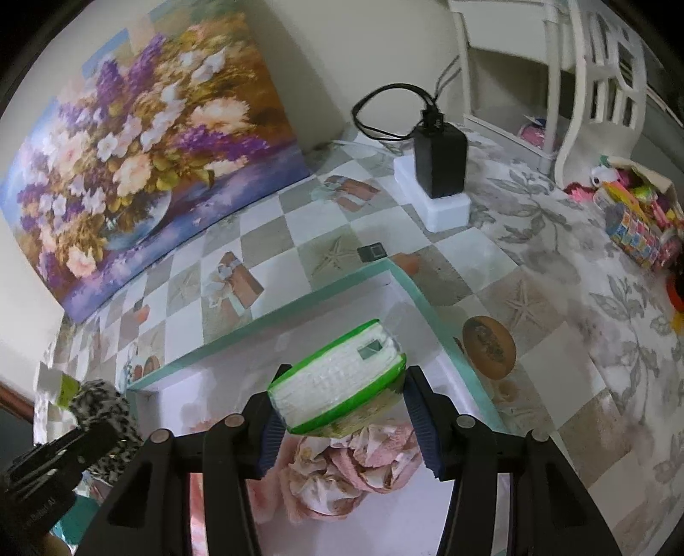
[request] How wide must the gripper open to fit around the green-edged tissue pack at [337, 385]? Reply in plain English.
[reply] It measures about 2.4 centimetres.
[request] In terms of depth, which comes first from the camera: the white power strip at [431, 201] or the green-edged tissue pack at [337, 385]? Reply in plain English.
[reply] It's the green-edged tissue pack.
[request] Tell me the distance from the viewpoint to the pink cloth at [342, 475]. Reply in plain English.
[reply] I'd say 13.2 centimetres.
